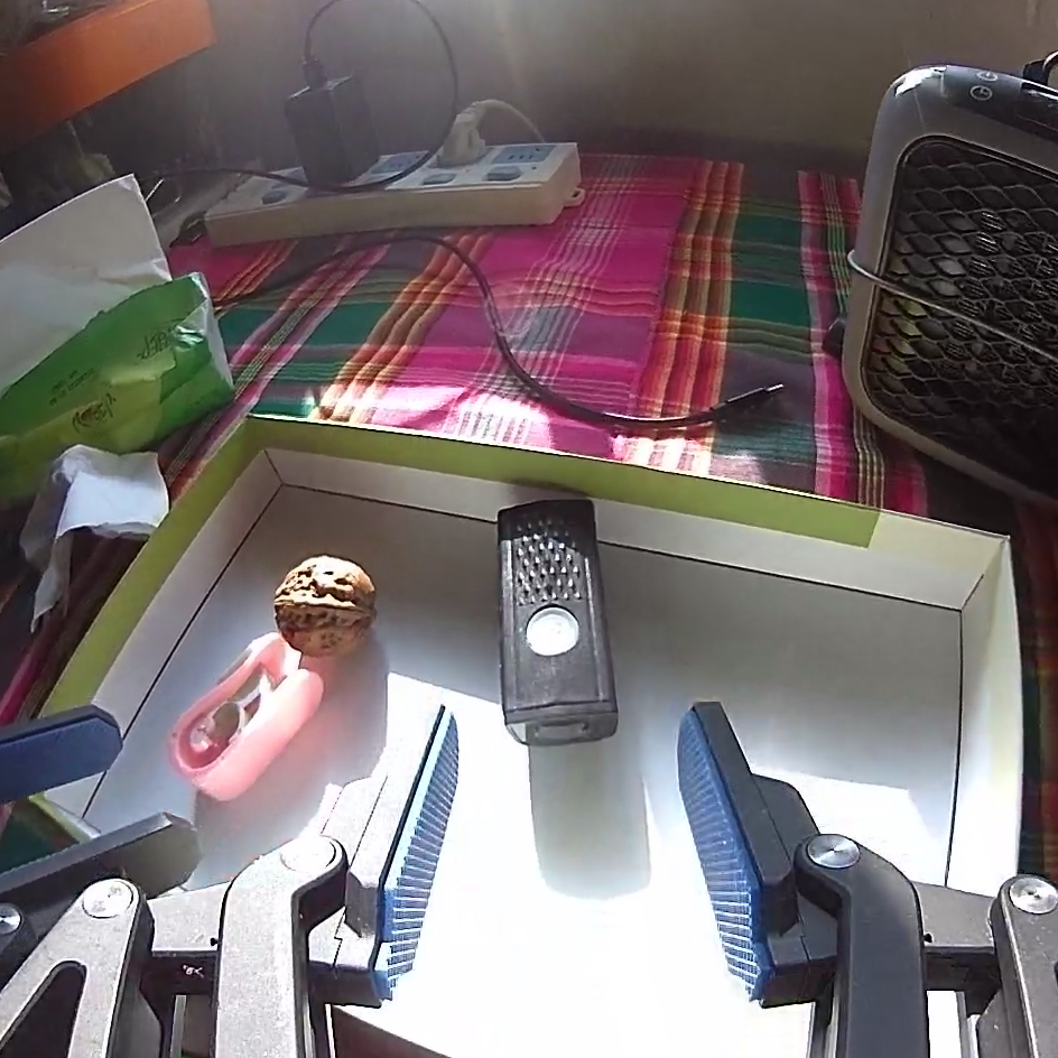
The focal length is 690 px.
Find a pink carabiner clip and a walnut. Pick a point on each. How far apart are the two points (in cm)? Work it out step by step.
Pink carabiner clip: pixel (228, 739), depth ≈ 16.4 cm
Walnut: pixel (327, 597), depth ≈ 18.0 cm
Gap in the image plane ≈ 4.5 cm
Depth gap = 18.0 − 16.4 = 1.6 cm
Total distance = √(gap in the image plane² + depth gap²) = √(4.5² + 1.6²) = 4.8 cm
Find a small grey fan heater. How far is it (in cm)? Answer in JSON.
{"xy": [1037, 259], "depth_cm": 14.3}
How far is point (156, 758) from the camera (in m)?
0.178
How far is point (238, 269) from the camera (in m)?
0.379
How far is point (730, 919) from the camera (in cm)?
8.3
